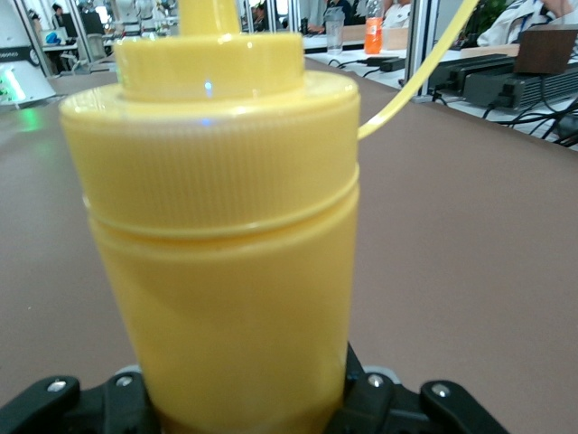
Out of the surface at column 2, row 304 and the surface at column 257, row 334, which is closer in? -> The nearer one is the surface at column 257, row 334.
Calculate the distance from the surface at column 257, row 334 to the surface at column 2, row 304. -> About 28.6 centimetres apart.
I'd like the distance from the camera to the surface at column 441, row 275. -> It's 25.8 centimetres away.
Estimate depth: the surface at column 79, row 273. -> It's 29.4 centimetres away.
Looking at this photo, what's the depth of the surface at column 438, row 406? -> It's roughly 9.8 centimetres from the lens.
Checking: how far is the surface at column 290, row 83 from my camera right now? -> About 7.2 centimetres from the camera.
